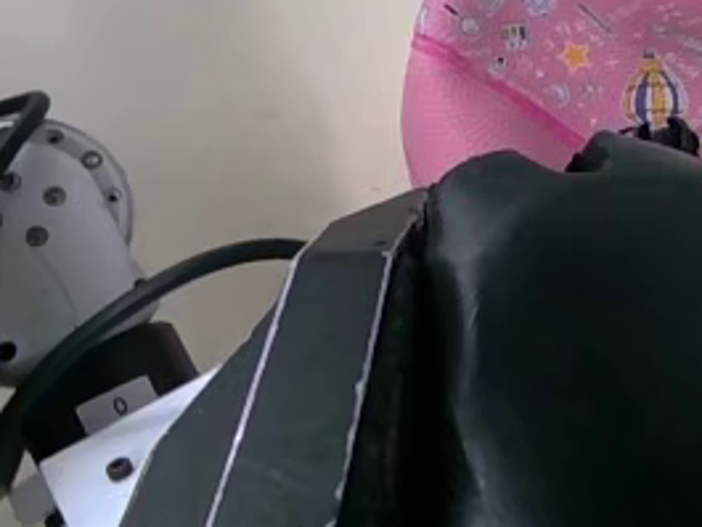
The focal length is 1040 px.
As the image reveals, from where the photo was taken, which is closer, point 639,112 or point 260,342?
point 260,342

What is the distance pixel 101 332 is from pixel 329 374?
24.8 cm

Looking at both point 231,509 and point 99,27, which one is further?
point 99,27

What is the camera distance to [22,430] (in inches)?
11.75

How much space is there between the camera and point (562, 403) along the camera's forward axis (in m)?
0.072

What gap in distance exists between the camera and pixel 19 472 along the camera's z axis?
311 mm

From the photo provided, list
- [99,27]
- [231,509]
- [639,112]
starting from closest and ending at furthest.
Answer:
[231,509] < [639,112] < [99,27]

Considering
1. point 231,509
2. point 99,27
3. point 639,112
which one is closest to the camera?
point 231,509

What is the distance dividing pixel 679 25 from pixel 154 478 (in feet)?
0.957

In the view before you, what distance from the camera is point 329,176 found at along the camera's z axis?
1.454 feet

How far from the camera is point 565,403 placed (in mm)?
72

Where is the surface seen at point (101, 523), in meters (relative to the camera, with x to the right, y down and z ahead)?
(-0.060, 0.063, 0.275)

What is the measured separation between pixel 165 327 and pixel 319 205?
0.406 ft

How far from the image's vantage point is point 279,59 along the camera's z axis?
48.5 cm

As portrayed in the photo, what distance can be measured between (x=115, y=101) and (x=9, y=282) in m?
0.182

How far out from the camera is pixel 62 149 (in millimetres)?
330

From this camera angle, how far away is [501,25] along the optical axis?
13.37 inches

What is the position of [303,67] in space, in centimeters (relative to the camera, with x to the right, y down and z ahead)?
(-2.2, -9.1, 48.2)

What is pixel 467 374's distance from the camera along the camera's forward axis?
7.4 cm

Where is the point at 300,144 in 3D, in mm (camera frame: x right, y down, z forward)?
(-22, -52, 456)

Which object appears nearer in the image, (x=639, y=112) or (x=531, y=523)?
(x=531, y=523)
